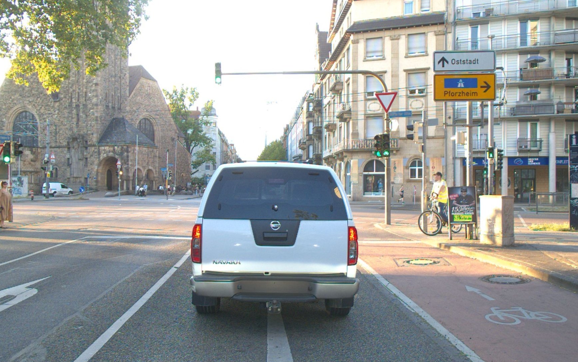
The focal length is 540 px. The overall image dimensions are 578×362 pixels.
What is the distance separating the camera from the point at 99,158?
75.8 m

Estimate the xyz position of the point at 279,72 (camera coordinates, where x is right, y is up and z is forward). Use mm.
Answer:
(-360, 4036, 21069)

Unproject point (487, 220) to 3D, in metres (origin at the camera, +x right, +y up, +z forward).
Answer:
(4.43, -0.84, 12.12)

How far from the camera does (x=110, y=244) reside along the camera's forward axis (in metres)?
13.2

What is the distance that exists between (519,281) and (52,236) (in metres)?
13.2

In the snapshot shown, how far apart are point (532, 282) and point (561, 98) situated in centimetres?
4375

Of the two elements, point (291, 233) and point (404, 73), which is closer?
point (291, 233)

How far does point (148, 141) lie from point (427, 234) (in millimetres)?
68786

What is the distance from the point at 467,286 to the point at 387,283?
48.5 inches

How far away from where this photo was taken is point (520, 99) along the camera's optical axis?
46.7 meters

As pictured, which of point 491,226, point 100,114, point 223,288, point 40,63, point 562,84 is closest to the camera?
point 223,288

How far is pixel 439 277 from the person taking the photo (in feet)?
29.0

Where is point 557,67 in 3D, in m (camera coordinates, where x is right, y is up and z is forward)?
(22.97, 9.19, 46.45)

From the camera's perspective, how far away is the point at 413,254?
38.1ft

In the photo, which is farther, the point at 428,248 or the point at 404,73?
the point at 404,73

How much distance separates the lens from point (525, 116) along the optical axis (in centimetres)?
4584

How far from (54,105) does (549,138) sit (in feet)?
215

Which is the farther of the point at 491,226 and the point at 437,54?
the point at 437,54

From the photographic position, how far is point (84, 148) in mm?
76879

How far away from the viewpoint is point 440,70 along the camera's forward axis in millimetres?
13287

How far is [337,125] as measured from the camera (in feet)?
202

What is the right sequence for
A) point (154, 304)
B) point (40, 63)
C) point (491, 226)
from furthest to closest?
point (40, 63)
point (491, 226)
point (154, 304)

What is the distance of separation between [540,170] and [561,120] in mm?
5101
